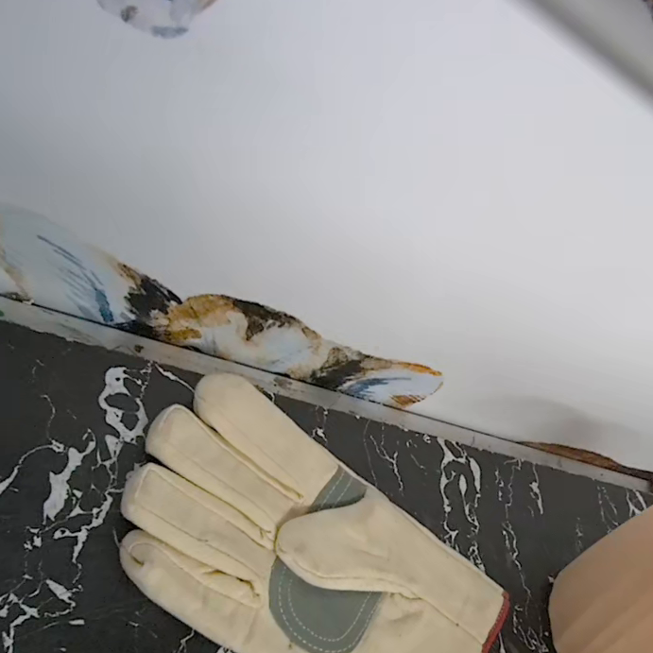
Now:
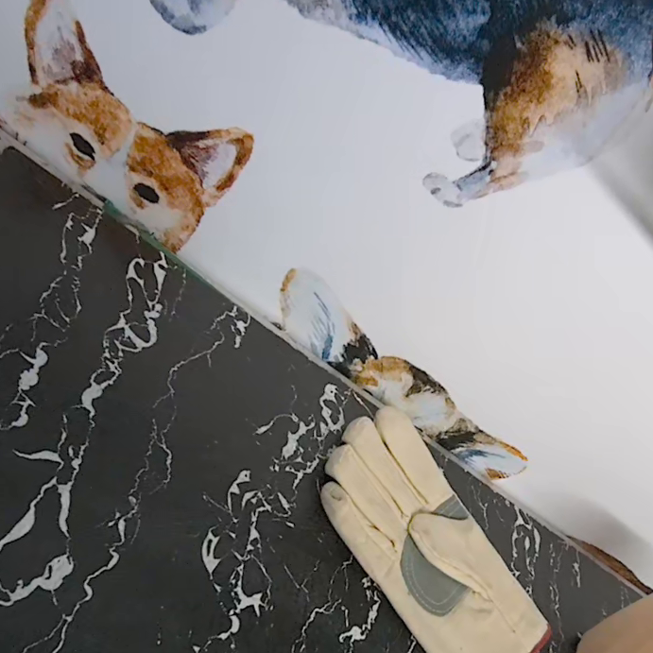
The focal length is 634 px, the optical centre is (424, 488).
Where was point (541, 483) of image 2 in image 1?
[468, 396]
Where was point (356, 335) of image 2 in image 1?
[135, 279]
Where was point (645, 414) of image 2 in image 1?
[585, 280]
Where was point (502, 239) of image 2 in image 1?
[279, 72]
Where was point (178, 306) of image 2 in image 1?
out of view
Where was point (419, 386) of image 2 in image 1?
[258, 322]
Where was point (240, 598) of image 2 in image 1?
out of view
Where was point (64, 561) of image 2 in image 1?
out of view
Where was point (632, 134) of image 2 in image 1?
out of view
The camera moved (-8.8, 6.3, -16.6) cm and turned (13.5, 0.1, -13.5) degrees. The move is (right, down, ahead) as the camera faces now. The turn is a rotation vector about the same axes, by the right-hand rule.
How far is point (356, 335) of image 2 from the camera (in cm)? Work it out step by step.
Match in image 1: (135, 279)
Lens distortion: small, but non-square pixels can throw off triangulation
Depth ≈ 54.9 cm
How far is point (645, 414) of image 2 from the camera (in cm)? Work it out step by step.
Match in image 1: (585, 280)
Lens distortion: small, but non-square pixels can throw off triangulation
Depth ≈ 58.3 cm
